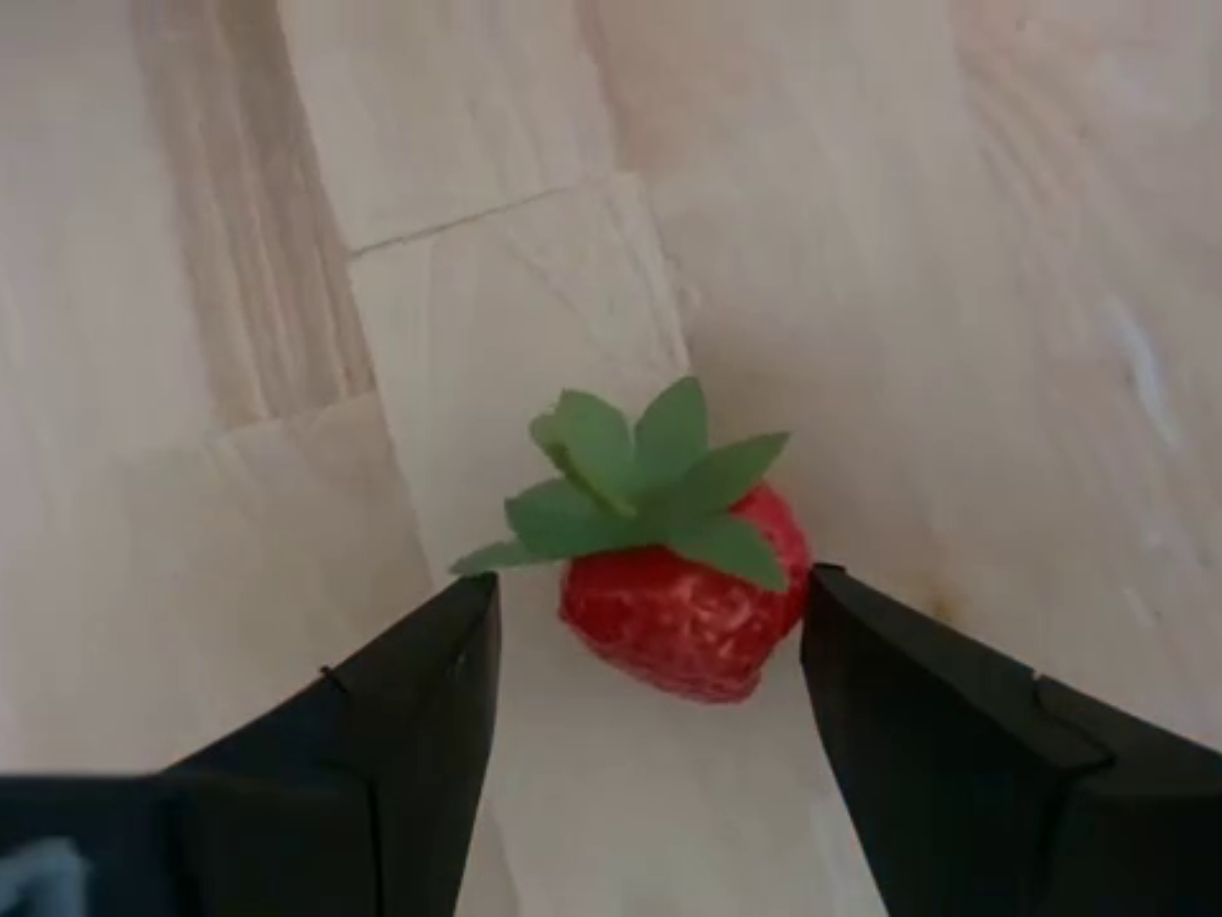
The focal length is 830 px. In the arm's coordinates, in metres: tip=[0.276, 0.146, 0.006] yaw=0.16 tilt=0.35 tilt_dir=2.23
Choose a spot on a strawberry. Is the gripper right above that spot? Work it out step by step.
Strawberry: pixel (675, 533)
Going straight down, the gripper lands at: (647, 602)
Gap right in the picture ~ 0.004 m
Gap up in the picture ~ 0.010 m
Picture right, in the arm's axes = (cos(yaw), sin(yaw)) = (cos(0.16), sin(0.16)) = (0.987, 0.159)
Picture up, in the arm's axes = (-sin(yaw), cos(yaw)) = (-0.159, 0.987)
Move = gap right * picture right + gap up * picture up = 0.004 * (0.987, 0.159) + 0.010 * (-0.159, 0.987) = (0.002, 0.011) m
New position = tip + move = (0.276, 0.146) + (0.002, 0.011) = (0.278, 0.157) m
Length of the move = sqrt(0.002**2 + 0.011**2) = 0.011 m
Lined up (within 0.02 m)? 0.011 < 0.02, so yes
